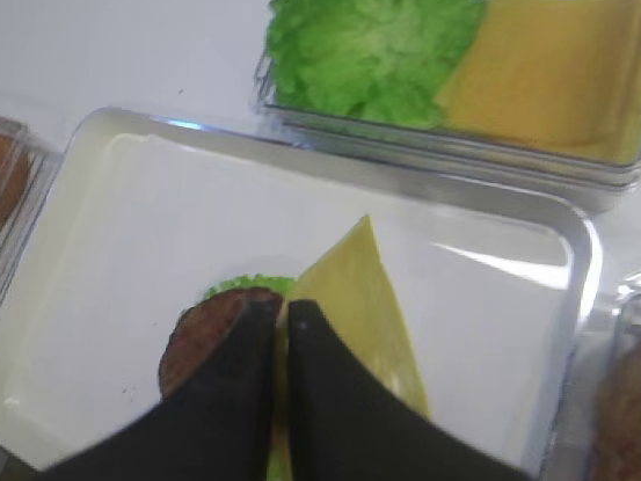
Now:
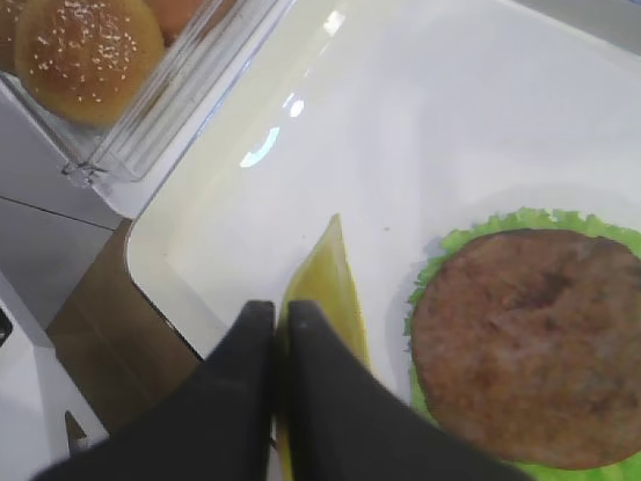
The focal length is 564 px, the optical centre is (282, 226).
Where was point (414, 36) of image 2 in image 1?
[147, 183]
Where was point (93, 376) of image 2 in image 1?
out of view
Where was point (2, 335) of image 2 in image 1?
out of view
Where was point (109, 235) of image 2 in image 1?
hidden
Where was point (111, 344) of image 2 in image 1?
out of view
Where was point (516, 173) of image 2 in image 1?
[226, 257]
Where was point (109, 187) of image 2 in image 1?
out of view
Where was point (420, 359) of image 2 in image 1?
hidden
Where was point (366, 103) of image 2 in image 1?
[127, 237]
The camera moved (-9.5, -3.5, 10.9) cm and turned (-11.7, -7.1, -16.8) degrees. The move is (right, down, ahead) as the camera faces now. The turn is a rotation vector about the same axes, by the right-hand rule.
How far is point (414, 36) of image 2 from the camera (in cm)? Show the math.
In image 1: (147, 183)
Lens distortion: small
Corrected for the turn = (147, 183) rotated by (11.7, 7.1, 16.8) degrees = (250, 39)
Disparity in x = 250 - 414 = -164 px
Pixels from centre = 250 - 282 = -32 px
Depth = (focal length * move right - pixels from centre * move ahead) / disparity = (564 * (-9.5) - (-32) * 10.9) / (-164) = (-5358 - (-348.8)) / (-164) = -5009.2 / (-164) = 30.5 cm
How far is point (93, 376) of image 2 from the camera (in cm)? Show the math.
In image 1: out of view, so can't triangulate
Estimated depth ~ 134.7 cm
